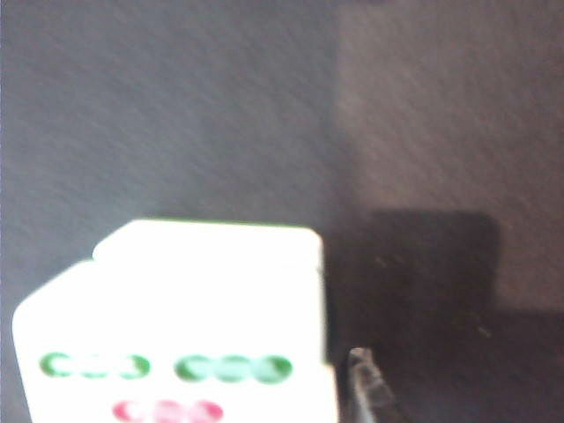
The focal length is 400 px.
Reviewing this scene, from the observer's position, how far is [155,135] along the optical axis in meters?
0.095

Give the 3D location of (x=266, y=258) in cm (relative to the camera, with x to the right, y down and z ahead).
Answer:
(-0.5, 0.9, 8.0)

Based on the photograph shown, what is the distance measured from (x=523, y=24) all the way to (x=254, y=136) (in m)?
0.063

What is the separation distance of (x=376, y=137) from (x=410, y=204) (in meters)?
0.018

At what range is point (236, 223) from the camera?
9.9 centimetres

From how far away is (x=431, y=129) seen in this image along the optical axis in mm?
91

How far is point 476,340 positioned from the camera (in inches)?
4.06

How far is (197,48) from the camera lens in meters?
0.090

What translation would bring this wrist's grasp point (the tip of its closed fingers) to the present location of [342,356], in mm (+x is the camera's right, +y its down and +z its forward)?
(23, 0, 12)

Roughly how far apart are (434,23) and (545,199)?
1.88 inches

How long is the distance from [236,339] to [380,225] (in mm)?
52

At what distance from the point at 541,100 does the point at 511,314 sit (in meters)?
0.052

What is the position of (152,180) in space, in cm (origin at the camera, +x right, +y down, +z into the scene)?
(-3.4, -0.8, 9.8)

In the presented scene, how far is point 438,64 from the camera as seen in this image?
8.8 cm

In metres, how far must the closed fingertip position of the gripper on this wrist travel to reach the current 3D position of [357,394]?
0.025

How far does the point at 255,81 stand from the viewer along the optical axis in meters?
0.091

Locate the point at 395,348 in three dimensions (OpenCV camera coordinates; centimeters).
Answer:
(2.8, 3.6, 10.5)

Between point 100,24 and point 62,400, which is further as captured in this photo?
point 100,24

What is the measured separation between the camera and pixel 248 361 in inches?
2.29

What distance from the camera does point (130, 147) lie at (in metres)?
0.097

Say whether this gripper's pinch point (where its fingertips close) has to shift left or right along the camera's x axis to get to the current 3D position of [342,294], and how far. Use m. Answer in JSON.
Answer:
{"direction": "right", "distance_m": 0.023}

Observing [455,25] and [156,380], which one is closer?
[156,380]

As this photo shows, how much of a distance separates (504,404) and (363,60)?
9.7 centimetres

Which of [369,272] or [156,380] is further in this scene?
[369,272]
